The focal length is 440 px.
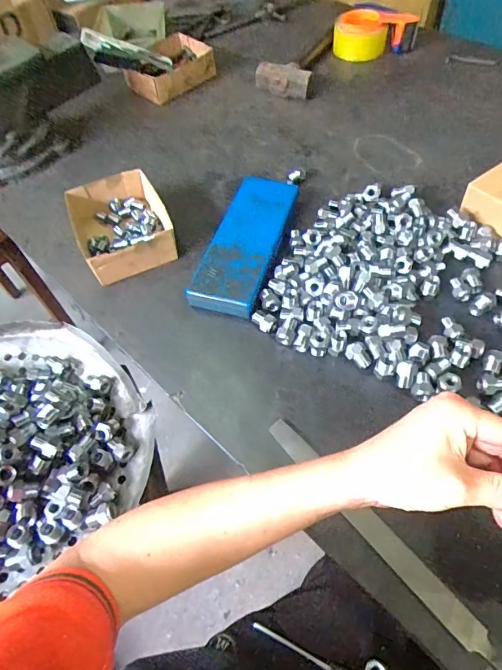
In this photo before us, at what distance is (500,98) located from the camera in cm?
81.6

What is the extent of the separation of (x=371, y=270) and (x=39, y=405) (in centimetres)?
43.4

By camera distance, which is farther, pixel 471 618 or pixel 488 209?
pixel 488 209

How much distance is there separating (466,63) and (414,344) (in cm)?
73.1

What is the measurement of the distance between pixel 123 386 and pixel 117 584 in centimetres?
28.8

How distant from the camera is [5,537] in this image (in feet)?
1.520

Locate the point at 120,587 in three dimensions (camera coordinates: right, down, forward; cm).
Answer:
(-8.6, 16.7, 29.4)

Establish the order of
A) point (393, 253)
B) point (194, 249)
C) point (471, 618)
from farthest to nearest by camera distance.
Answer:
point (194, 249)
point (393, 253)
point (471, 618)

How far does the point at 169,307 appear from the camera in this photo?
598 millimetres

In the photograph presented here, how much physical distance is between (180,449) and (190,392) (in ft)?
2.119

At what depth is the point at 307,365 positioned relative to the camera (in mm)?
533

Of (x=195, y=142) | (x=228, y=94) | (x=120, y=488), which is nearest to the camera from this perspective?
(x=120, y=488)

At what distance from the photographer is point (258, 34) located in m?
1.040

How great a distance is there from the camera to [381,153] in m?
0.762

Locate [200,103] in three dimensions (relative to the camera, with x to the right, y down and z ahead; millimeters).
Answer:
(-101, -460, 885)

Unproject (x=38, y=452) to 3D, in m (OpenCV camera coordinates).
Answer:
(-0.230, 0.127, 0.481)

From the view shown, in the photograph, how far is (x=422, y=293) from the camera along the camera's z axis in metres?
0.566

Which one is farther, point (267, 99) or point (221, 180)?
point (267, 99)

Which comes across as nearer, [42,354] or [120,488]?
[120,488]

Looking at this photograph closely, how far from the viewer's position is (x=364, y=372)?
0.513 meters

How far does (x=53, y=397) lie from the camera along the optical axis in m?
0.525

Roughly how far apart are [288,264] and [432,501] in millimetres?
380

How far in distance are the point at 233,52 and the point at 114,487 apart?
94.7cm
